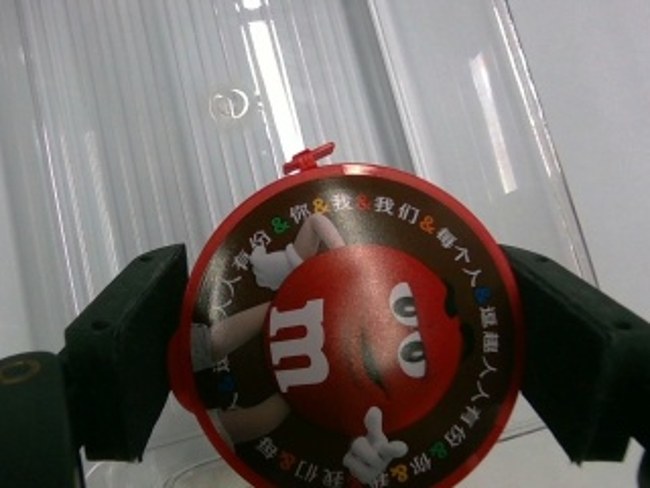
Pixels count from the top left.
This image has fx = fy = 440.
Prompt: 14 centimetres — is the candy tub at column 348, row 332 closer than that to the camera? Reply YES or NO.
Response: YES.

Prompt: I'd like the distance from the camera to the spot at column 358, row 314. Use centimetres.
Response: The camera is 7.9 centimetres from the spot at column 358, row 314.

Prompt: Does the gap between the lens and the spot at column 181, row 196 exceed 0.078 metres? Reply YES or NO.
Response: YES.

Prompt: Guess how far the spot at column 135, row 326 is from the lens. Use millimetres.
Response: Maybe 68 millimetres.

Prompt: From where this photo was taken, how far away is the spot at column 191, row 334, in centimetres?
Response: 7.8 centimetres, roughly.

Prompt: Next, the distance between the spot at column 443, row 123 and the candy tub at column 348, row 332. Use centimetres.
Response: That's roughly 15.0 centimetres.

